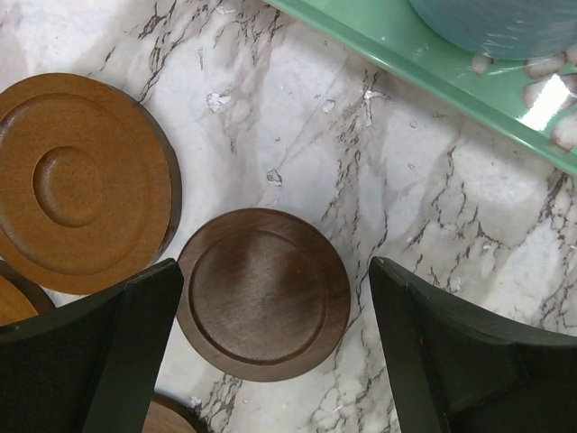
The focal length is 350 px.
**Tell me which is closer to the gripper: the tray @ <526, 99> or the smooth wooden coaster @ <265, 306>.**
the smooth wooden coaster

